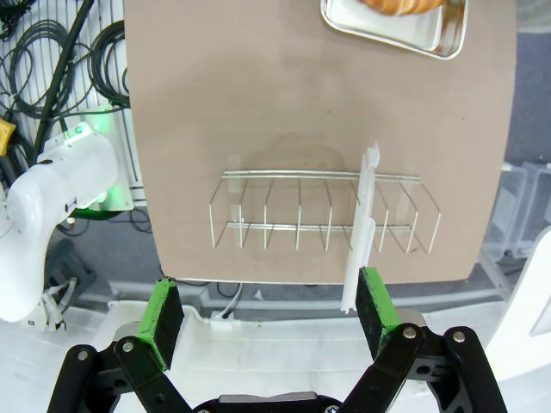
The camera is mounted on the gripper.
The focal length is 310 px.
Q1. Could you estimate how much farther the spot at (466, 249) is from the camera than the spot at (292, 120)? I need it in cm.
A1. 7 cm

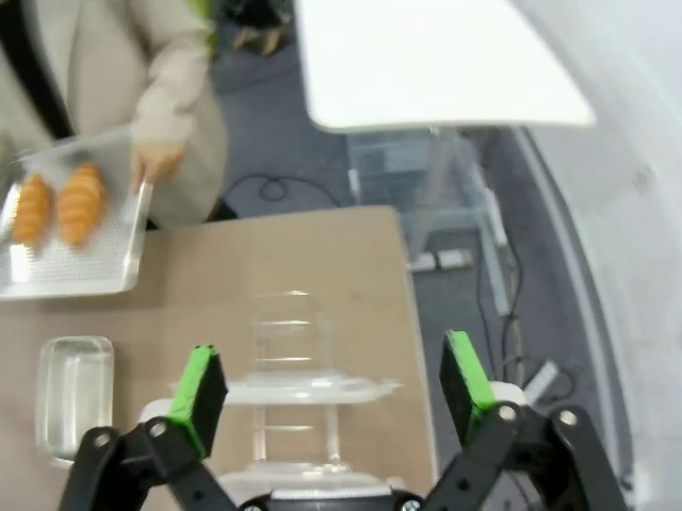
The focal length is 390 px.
Q2. Could you estimate how much farther the spot at (256, 23) is from the camera than the spot at (248, 371)? I need it in cm.
A2. 169 cm

